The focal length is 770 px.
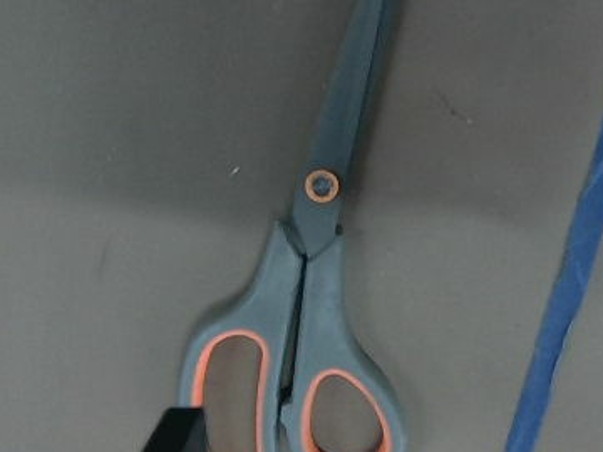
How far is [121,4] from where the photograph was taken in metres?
0.247

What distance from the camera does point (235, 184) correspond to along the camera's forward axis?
0.256 metres

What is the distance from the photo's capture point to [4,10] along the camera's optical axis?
252 mm

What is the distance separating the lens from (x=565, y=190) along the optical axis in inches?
9.48

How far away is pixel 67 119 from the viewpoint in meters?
0.259

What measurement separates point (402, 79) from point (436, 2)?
2.5 cm

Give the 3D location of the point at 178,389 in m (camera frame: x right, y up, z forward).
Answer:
(-0.042, -0.056, 0.275)

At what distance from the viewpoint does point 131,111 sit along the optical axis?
255mm

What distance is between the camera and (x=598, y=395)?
0.254 m

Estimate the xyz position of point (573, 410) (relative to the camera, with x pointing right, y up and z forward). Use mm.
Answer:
(92, -63, 257)

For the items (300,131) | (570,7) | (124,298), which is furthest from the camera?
(124,298)

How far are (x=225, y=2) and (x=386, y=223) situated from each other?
0.086 m

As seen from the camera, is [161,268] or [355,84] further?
[161,268]

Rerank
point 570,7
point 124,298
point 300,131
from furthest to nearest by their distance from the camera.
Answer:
point 124,298 → point 300,131 → point 570,7

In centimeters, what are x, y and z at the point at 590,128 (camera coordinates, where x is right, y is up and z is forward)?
(9.0, 3.1, 23.5)

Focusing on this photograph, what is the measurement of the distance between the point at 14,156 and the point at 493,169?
0.514 ft

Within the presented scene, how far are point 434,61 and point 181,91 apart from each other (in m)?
0.081

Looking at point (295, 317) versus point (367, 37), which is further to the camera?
point (295, 317)

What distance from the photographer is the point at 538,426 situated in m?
0.260

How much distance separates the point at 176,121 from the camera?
25.4 centimetres

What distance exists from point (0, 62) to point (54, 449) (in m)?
0.135

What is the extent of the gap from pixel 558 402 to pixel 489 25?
0.418ft
